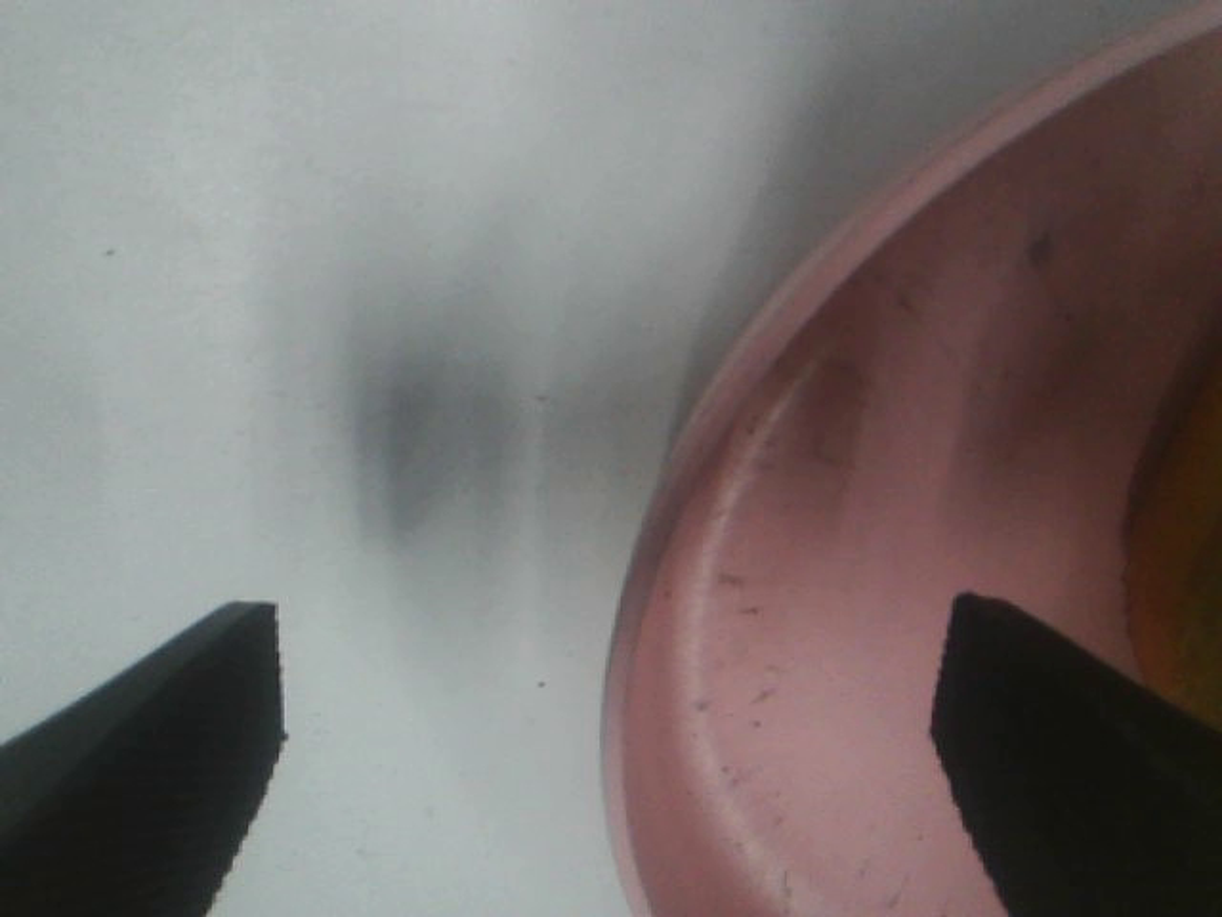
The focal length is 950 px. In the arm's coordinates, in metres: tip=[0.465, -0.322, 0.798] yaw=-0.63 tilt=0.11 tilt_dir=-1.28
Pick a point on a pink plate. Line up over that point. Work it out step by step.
Pink plate: pixel (802, 631)
Spot straight below the gripper: (589, 522)
Error right in the picture ≈ 0.033 m
Error up in the picture ≈ -0.015 m
Picture right, in the arm's axes = (cos(yaw), sin(yaw)) = (cos(-0.63), sin(-0.63)) = (0.808, -0.589)
Picture up, in the arm's axes = (-sin(yaw), cos(yaw)) = (0.589, 0.808)
Move = error right * picture right + error up * picture up = 0.033 * (0.808, -0.589) + (-0.015) * (0.589, 0.808) = (0.018, -0.032) m
Goal = tip + move = (0.465, -0.322) + (0.018, -0.032) = (0.483, -0.354) m
Distance to move = sqrt(0.018^2 + (-0.032)^2) = 0.037 m
Lined up before moving (within 0.02 m)? 0.037 >= 0.02, so no
